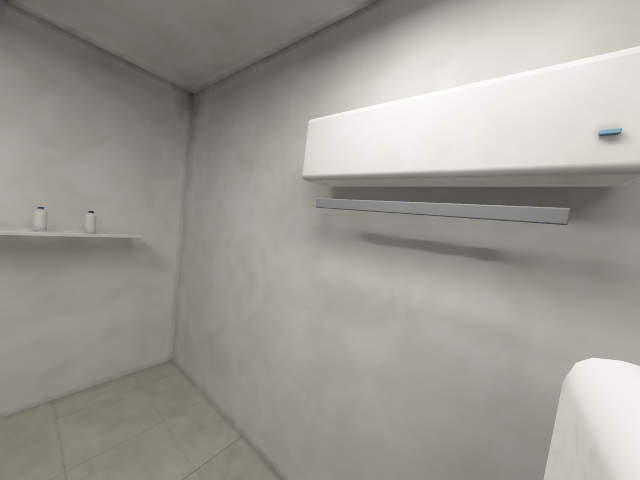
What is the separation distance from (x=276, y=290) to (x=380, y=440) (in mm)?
1110

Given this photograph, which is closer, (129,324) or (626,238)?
(626,238)

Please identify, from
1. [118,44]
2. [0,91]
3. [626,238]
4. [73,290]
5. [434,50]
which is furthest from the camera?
[73,290]

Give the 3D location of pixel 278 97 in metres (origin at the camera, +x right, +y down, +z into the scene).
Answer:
(-0.326, -1.118, 1.869)

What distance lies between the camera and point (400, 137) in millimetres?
1002

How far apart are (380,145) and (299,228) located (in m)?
0.84

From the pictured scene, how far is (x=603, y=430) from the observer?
0.21 meters

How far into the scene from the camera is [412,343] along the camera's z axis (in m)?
1.22

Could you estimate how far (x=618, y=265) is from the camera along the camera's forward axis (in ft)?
2.66

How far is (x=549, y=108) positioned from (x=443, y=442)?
4.641 feet

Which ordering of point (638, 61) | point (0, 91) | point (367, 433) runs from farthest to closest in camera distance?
point (0, 91), point (367, 433), point (638, 61)

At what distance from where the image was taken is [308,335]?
1635 mm

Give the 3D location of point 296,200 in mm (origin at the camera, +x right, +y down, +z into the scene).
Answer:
(-171, -287, 1729)

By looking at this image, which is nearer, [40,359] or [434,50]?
[434,50]

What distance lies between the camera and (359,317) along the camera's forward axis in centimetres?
140.1

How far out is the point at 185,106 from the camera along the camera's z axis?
2.70 m

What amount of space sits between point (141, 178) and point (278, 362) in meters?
2.29

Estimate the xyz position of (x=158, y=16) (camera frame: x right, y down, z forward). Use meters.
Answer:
(-1.140, -1.577, 1.682)

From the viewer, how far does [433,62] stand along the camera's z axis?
3.878 ft

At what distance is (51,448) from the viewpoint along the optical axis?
176.6 cm

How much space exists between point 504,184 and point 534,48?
1.895 ft

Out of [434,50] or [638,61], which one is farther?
[434,50]

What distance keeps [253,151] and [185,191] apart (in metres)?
1.29
